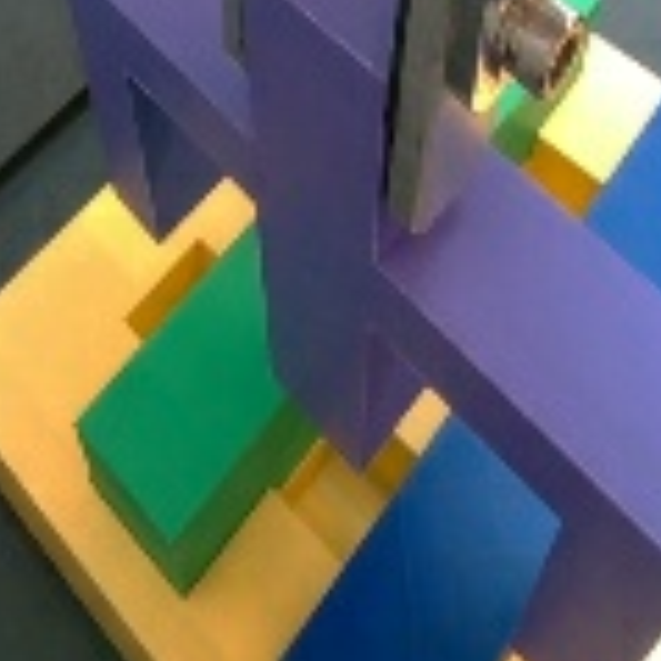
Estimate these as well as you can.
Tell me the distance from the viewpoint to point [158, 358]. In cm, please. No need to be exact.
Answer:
Approximately 23 centimetres.
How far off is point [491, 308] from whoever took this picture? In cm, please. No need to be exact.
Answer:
Point [491, 308] sits about 15 centimetres away.
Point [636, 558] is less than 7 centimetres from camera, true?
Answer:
nope
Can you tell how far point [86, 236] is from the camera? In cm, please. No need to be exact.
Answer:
I'd estimate 28 centimetres.
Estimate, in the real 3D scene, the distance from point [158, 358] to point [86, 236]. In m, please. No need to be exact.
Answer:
0.07 metres
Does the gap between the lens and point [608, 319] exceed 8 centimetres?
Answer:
yep
